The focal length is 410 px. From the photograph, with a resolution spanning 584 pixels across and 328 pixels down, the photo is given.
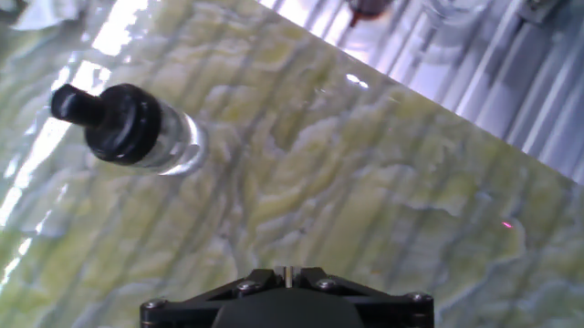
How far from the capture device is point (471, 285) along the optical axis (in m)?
0.42

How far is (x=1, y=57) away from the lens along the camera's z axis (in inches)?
17.23

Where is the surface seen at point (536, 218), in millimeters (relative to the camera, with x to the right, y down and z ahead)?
(250, 60, 430)

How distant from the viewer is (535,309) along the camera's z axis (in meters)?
0.42

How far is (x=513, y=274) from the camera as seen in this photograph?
424 millimetres

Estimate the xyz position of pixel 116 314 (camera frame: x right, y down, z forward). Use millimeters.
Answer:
(-181, 157, 420)

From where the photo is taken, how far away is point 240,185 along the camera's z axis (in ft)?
1.42

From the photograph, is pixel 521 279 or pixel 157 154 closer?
pixel 157 154

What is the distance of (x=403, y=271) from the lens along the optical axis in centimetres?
42.4

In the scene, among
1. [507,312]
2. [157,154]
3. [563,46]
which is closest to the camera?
[157,154]

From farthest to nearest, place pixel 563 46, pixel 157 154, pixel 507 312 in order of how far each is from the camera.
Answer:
pixel 563 46 → pixel 507 312 → pixel 157 154

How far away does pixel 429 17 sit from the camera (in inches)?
17.67

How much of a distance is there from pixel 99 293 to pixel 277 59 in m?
0.30

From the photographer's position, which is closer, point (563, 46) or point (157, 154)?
point (157, 154)

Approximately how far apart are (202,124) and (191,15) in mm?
118

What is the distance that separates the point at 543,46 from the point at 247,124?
0.33 metres

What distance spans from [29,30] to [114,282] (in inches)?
11.09

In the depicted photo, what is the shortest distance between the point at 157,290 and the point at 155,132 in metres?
0.19

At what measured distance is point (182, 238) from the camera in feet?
1.40

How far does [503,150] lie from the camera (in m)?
0.44

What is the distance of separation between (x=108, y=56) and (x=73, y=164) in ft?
0.39

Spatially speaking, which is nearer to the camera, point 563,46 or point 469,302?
point 469,302

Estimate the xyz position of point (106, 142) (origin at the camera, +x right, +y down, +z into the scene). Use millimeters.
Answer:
(-141, -13, 311)
